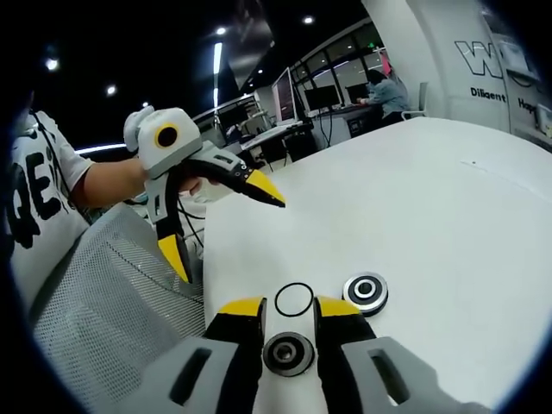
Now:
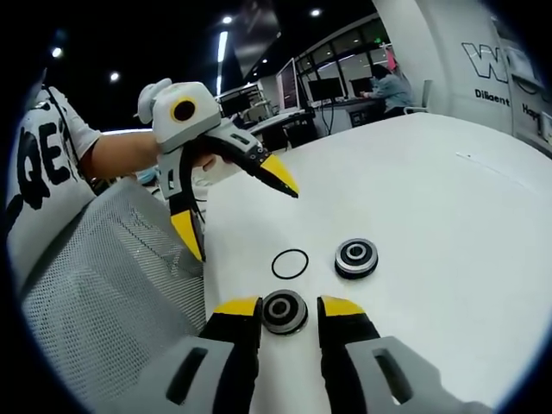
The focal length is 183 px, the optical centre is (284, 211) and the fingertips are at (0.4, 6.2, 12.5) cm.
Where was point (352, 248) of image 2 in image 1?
[360, 285]
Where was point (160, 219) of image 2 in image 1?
[155, 245]
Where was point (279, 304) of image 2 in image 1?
[284, 349]
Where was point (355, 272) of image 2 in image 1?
[365, 310]
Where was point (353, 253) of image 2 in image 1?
[361, 291]
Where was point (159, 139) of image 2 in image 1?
[146, 166]
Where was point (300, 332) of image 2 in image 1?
[307, 372]
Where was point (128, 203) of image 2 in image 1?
[121, 231]
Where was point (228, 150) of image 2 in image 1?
[213, 171]
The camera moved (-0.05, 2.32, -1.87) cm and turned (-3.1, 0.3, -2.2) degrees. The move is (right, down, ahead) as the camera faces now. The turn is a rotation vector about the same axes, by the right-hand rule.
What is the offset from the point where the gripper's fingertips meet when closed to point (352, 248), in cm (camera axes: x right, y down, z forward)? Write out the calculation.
Same point in image 1: (360, 285)
Lens distortion: too large to triangulate
Depth ≈ 16.5 cm
Right of the camera ≈ 6.5 cm
Down from the camera ≈ 3.6 cm
From the fingertips = (right, down, depth) - fingertips = (6.5, 3.6, 16.5) - (0.4, 6.2, 12.5) = (6.1, -2.6, 4.0) cm
Between the fingers? no
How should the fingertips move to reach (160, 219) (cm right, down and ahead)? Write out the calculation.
Same point in image 1: (155, 245)
Lens distortion: too large to triangulate
Depth ≈ 25.6 cm
Right of the camera ≈ -20.8 cm
Down from the camera ≈ 1.4 cm
From the fingertips = (right, down, depth) - fingertips = (-20.8, 1.4, 25.6) - (0.4, 6.2, 12.5) = (-21.2, -4.8, 13.1) cm
Between the fingers? no
